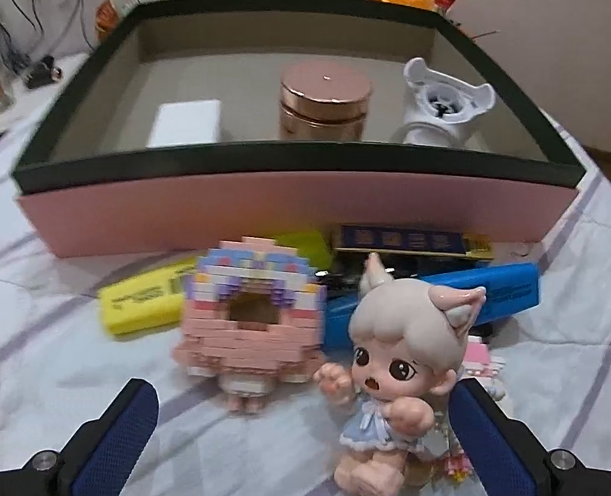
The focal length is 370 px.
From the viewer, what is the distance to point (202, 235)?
0.166 m

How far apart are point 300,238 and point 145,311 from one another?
7.5 cm

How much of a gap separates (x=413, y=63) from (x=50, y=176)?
0.652ft

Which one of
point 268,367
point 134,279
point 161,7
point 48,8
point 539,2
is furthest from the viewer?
point 539,2

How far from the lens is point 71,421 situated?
0.116 meters

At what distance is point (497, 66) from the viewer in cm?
22.2

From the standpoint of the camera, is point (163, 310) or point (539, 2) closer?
point (163, 310)

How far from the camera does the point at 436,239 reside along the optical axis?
0.170 meters

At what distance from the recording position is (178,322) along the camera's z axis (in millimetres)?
148

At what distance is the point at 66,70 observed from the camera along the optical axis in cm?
85.1

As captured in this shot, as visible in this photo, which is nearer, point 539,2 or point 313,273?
point 313,273

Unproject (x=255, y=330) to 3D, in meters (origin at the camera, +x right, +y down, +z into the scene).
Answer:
(-0.018, 0.029, 0.129)

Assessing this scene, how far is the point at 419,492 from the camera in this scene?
0.114m

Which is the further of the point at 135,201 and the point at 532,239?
the point at 532,239

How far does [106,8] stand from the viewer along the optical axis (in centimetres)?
78.3

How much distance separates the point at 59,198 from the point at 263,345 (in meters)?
0.109

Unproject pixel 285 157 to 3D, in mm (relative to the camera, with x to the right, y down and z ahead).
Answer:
(-8, -35, 140)

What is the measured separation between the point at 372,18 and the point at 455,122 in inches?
6.99

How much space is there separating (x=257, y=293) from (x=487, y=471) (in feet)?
0.320

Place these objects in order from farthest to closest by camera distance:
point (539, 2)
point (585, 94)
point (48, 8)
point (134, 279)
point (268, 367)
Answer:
point (585, 94) → point (539, 2) → point (48, 8) → point (134, 279) → point (268, 367)

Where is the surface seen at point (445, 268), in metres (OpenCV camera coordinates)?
(0.065, 0.009, 0.164)

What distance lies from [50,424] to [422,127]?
0.782 feet

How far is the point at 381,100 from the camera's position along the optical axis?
0.881 ft
